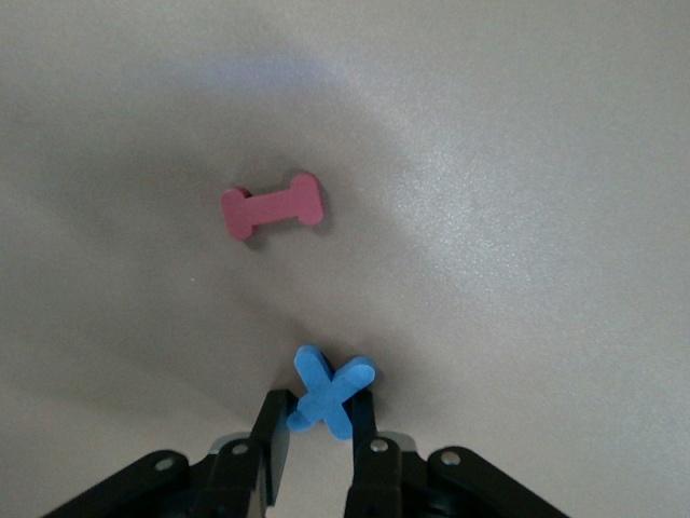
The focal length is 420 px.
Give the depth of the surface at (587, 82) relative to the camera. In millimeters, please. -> 132 mm
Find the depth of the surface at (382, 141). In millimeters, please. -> 135 mm
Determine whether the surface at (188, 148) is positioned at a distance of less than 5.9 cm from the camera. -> no
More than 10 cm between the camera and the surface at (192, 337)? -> yes
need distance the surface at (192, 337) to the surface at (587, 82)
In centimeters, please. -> 15.6 cm
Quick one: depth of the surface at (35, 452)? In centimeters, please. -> 15.4 cm
